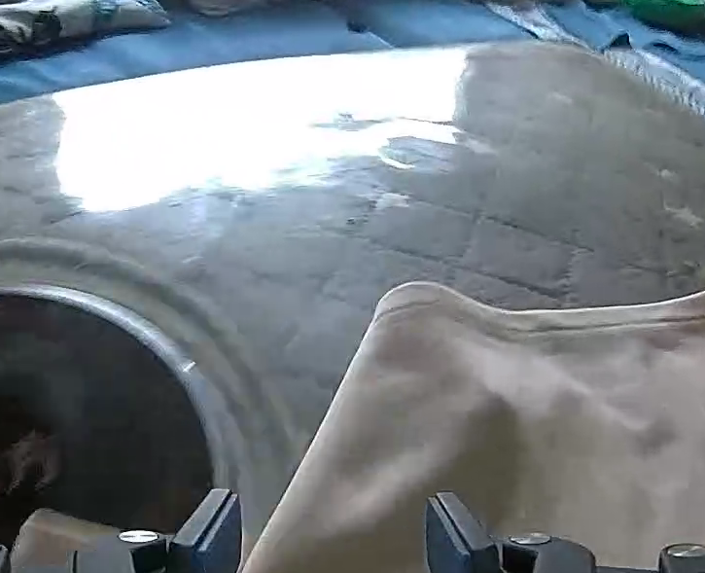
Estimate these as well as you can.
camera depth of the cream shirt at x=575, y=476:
255mm.
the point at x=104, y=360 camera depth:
289mm.
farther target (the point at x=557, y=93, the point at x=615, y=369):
The point at x=557, y=93.
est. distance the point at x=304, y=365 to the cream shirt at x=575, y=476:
116mm.
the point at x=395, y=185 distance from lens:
417mm.
